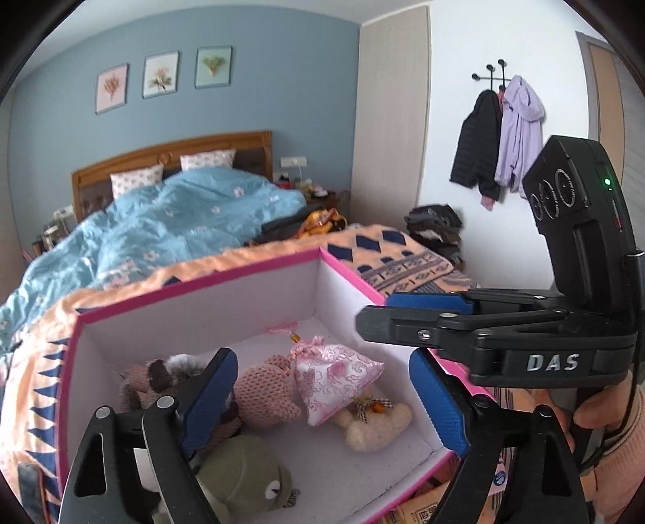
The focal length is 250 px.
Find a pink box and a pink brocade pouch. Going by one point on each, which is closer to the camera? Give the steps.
Pink box: at (198, 317), depth ≈ 24.3 cm
Pink brocade pouch: at (332, 373), depth ≈ 19.8 cm
Depths: 19.8 < 24.3
Closer to the camera: pink brocade pouch
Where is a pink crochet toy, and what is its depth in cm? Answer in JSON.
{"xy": [265, 390], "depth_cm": 18.1}
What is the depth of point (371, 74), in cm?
161.4
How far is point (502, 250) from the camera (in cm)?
124.1
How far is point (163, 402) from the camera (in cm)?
6.7
